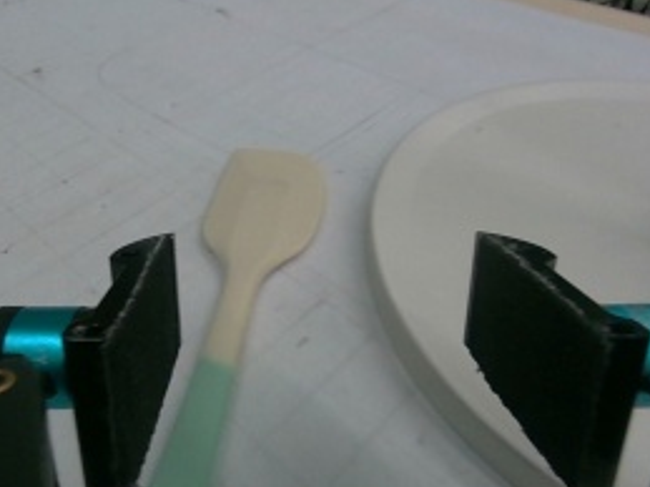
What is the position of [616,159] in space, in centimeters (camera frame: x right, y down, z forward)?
(10.7, -3.1, 21.4)

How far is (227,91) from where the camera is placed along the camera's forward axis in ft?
0.870

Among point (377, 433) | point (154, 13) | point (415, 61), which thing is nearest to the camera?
point (377, 433)

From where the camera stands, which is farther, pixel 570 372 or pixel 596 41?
pixel 596 41

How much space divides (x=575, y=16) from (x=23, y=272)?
32.8 cm

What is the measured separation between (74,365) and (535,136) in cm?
20.2

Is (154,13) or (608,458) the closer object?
(608,458)

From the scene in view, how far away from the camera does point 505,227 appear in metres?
0.184

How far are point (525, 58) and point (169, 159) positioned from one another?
19.3cm

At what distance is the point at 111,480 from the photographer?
0.067m

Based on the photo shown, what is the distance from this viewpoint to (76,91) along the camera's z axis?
0.262m

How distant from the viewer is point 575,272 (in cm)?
17.1

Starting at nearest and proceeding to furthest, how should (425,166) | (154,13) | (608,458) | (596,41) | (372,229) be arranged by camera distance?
(608,458)
(372,229)
(425,166)
(596,41)
(154,13)

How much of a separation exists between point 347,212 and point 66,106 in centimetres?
15.1

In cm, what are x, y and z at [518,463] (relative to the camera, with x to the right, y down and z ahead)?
(4.4, 5.1, 13.0)

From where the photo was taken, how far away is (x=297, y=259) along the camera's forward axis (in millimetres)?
185

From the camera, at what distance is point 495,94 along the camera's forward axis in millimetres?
245

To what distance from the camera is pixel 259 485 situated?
0.426 ft

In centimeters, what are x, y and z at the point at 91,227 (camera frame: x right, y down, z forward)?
(-8.6, -0.6, 19.2)

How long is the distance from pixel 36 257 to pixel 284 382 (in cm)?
10.0

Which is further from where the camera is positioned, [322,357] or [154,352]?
[322,357]

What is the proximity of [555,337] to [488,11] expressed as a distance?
310 millimetres

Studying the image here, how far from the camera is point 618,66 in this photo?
0.956 ft
